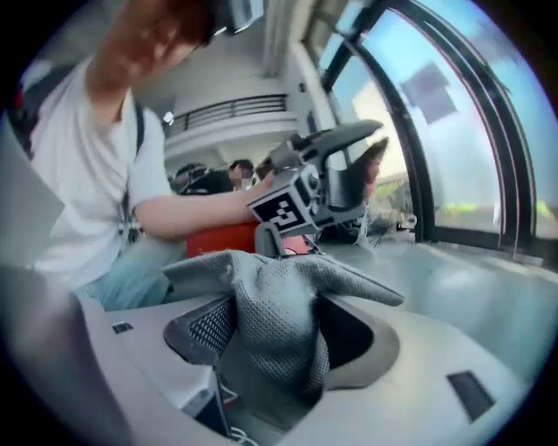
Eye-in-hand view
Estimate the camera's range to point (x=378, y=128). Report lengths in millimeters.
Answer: 101
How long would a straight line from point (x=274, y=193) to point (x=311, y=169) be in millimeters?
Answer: 48
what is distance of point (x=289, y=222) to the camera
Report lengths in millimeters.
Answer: 145
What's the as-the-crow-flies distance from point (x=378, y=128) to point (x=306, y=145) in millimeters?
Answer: 83
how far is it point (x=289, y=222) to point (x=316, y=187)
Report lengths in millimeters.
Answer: 48
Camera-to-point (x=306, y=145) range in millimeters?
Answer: 142
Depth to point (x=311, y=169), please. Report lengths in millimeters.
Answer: 130
